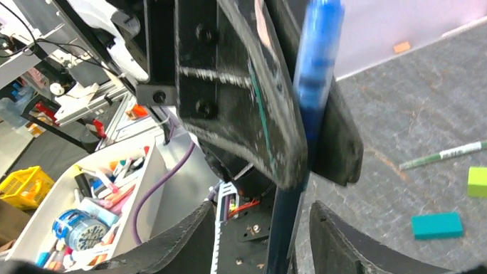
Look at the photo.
**After giving the photo a quarter turn to the right, is the gripper below or above the teal block at <437, 225>?**
above

**Would a gripper entering from the left border of the photo reach the green cube at <481, 174> sooner than one entering from the right border?**
no

